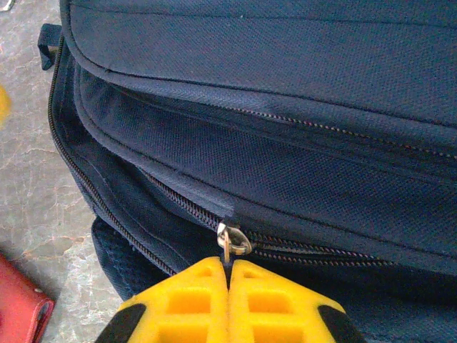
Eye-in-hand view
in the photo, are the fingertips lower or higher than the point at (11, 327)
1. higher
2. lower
1.
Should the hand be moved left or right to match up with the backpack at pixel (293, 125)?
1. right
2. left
1.
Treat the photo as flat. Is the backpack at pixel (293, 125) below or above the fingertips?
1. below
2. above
2.
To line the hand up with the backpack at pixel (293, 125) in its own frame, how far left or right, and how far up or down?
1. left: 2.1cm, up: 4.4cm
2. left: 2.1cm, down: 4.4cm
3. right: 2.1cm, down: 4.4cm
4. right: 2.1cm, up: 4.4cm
4.
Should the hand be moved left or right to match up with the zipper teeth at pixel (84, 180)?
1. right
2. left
2.
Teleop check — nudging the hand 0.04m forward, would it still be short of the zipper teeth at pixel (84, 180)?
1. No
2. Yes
2.
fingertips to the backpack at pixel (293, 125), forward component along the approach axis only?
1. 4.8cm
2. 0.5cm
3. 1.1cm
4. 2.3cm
4.
